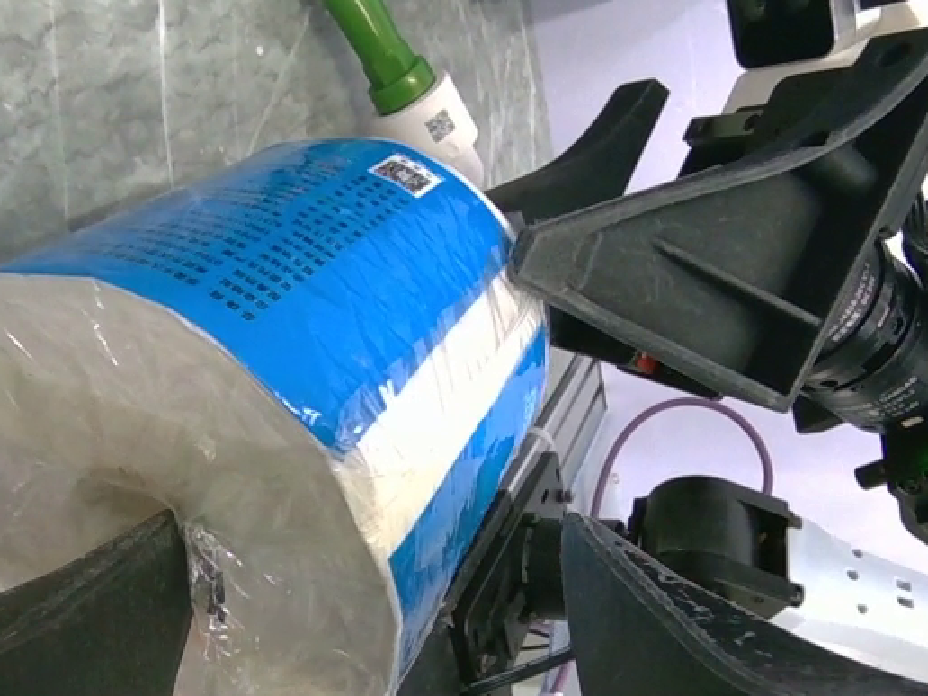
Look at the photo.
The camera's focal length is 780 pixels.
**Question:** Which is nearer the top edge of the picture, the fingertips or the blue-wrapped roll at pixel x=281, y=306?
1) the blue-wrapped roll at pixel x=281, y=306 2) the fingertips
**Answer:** 1) the blue-wrapped roll at pixel x=281, y=306

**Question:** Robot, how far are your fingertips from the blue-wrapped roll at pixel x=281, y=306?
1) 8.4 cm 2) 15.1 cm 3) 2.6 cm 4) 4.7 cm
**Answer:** 4) 4.7 cm

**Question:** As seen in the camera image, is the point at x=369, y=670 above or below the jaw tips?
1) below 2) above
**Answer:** 1) below

